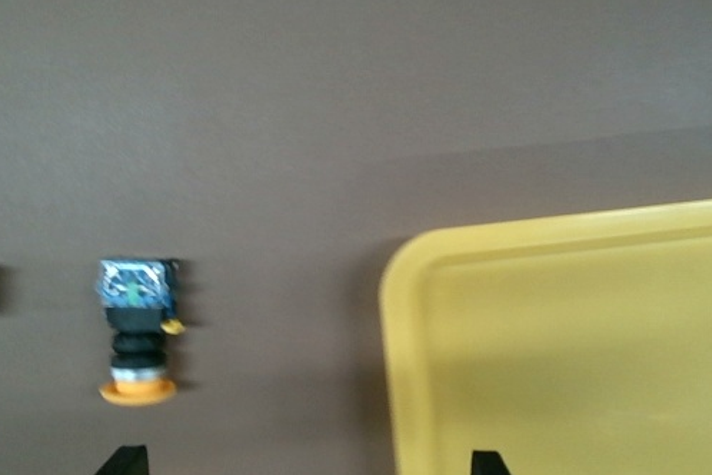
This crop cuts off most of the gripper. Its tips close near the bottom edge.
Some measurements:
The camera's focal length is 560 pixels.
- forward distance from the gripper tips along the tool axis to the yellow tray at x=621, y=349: 163 mm.
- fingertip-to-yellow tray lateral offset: Right by 173 mm.
